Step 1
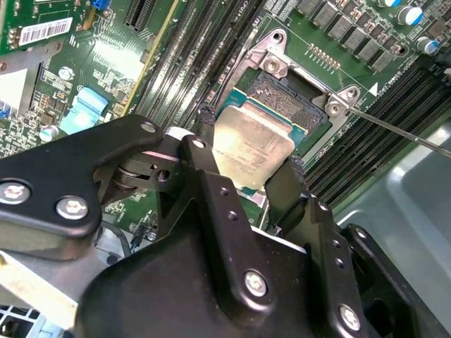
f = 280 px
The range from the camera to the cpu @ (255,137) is 141 mm.
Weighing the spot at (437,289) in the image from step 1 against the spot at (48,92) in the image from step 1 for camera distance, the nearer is the spot at (437,289) in the image from step 1.
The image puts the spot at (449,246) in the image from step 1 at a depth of 142 mm.
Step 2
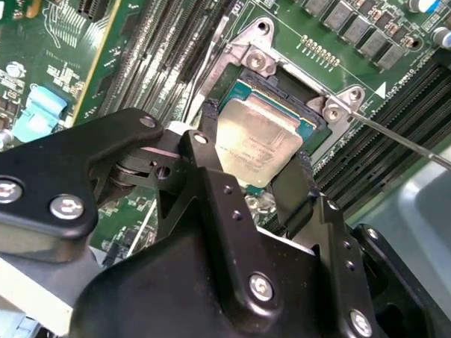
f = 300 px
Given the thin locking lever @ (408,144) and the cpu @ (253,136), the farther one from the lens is the cpu.
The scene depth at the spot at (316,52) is 134 mm.
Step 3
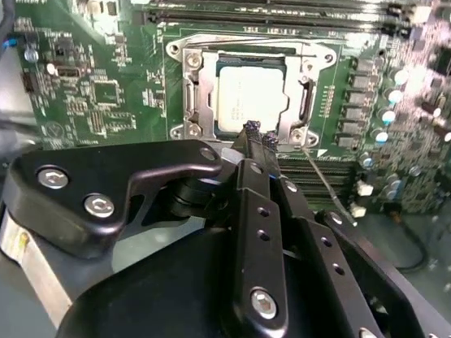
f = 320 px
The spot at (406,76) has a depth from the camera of 194 mm.
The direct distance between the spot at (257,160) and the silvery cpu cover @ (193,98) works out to 87 mm.
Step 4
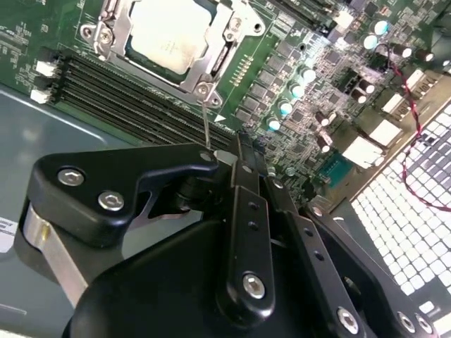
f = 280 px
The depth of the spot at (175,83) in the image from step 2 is 145 mm.
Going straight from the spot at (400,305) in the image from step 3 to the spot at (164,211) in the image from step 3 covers 75 mm.
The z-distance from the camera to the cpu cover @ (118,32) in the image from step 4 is 173 mm.
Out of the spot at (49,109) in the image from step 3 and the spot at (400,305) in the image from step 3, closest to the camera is the spot at (400,305) in the image from step 3.
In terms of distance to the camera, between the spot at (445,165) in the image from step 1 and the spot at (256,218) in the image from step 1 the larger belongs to the spot at (256,218) in the image from step 1.
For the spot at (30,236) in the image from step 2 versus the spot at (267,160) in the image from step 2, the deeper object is the spot at (267,160) in the image from step 2.
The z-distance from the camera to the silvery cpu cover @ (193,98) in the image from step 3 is 204 mm.
